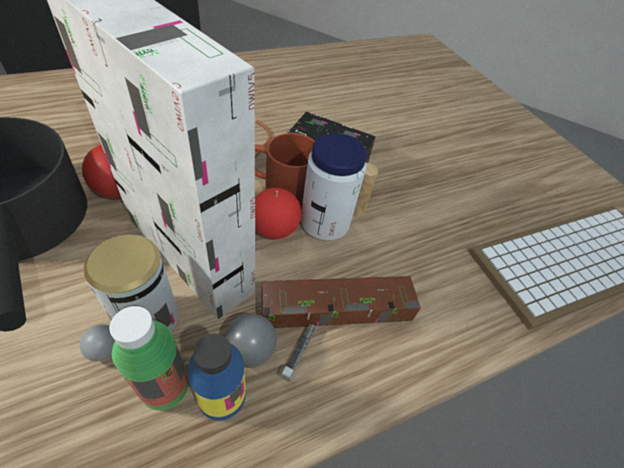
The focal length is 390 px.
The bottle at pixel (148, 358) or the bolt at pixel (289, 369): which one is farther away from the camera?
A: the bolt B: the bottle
A: the bolt
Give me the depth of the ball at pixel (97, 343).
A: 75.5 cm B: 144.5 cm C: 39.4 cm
C: 39.4 cm
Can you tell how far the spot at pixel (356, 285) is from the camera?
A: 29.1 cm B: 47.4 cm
B: 47.4 cm
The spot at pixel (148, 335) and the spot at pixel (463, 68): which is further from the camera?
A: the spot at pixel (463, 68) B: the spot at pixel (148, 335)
A: the spot at pixel (463, 68)
